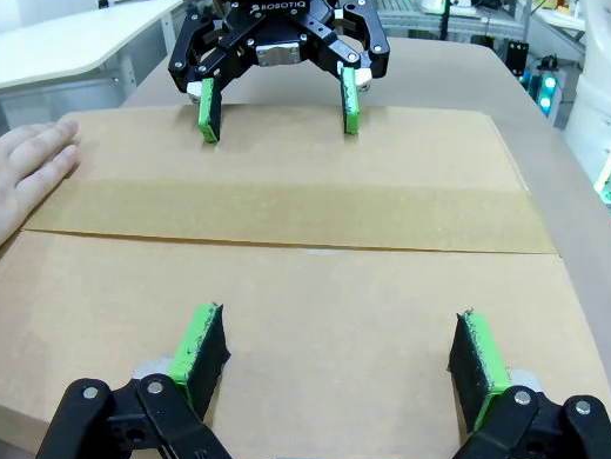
1. How much farther away does the surface at (460, 21) sit than the surface at (532, 132)?
A: 1743 mm
B: 449 mm
C: 884 mm
C
2. Camera-wise, the surface at (268, 288) or the surface at (280, 168), which is closer?
A: the surface at (268, 288)
B: the surface at (280, 168)
A
3. What is the depth value of the surface at (407, 450)?
A: 271 mm
B: 1307 mm
C: 595 mm
D: 123 mm
D
